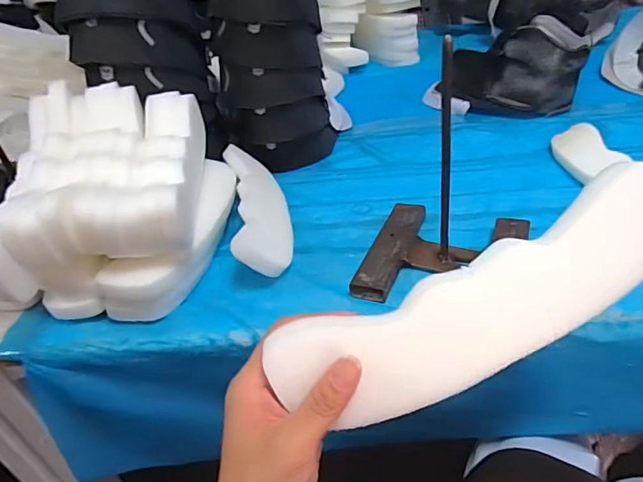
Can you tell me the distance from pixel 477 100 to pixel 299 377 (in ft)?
2.36

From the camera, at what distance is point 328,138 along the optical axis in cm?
81.2

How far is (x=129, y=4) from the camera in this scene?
62.6 centimetres

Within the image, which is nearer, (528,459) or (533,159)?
(528,459)

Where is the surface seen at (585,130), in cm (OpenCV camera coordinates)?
(39.7, -16.6, 68.3)

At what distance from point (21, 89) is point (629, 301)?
1069 millimetres

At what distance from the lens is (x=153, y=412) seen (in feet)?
1.99

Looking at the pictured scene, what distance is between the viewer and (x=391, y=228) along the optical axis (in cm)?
56.9

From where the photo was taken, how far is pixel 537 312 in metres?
0.28

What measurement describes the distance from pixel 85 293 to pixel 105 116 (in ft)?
0.74

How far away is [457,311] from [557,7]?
1063 mm

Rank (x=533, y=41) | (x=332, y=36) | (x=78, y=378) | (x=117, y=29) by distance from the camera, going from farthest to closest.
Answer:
(x=332, y=36), (x=533, y=41), (x=117, y=29), (x=78, y=378)

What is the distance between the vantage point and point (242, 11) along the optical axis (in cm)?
62.1

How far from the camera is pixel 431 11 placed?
160.2 cm

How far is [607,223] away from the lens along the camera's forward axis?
0.27 m

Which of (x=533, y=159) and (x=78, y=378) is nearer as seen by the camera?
(x=78, y=378)

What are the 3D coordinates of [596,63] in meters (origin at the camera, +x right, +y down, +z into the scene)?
(0.593, -0.383, 0.978)

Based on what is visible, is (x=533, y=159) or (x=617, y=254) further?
(x=533, y=159)

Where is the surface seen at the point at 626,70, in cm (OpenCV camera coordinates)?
(60.3, -33.8, 89.2)

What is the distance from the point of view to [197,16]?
722 millimetres

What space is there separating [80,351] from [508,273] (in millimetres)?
432

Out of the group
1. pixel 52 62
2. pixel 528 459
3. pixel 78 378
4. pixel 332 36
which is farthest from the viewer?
pixel 332 36

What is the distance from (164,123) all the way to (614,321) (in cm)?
55.4
